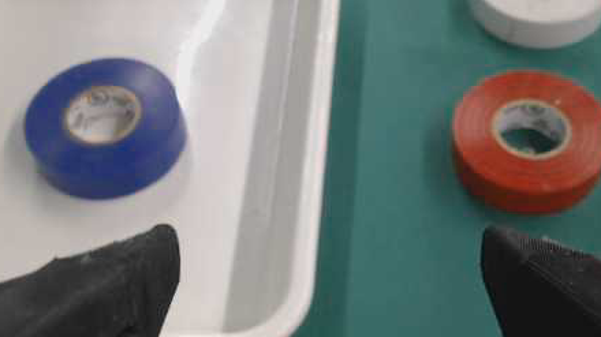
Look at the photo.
Question: Looking at the blue tape roll at x=105, y=128, how wide is it? Round it.
Answer: 7 cm.

Question: Report the depth value at the blue tape roll at x=105, y=128. Round it.
Answer: 43 cm.

